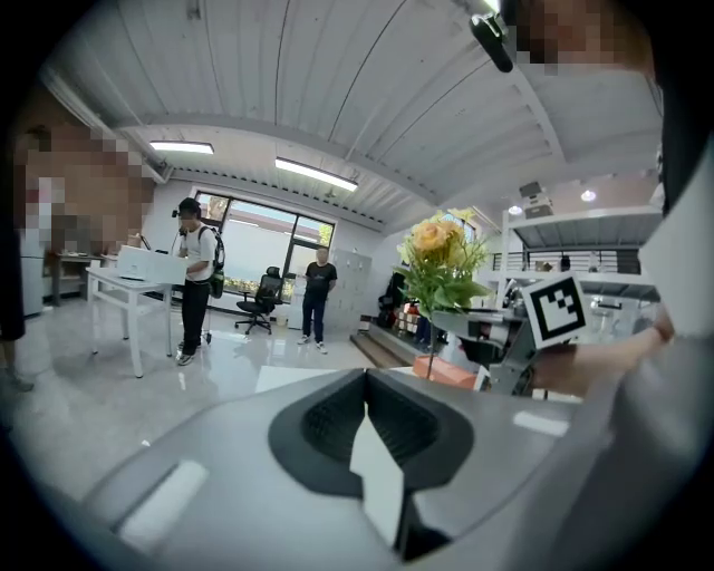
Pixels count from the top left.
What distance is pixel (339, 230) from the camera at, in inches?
151.6 in

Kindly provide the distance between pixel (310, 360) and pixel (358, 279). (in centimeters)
197.8 cm

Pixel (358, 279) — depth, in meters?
3.563 m

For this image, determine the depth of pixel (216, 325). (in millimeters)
2259 mm

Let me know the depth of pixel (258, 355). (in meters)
1.833 m

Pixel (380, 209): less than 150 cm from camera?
no

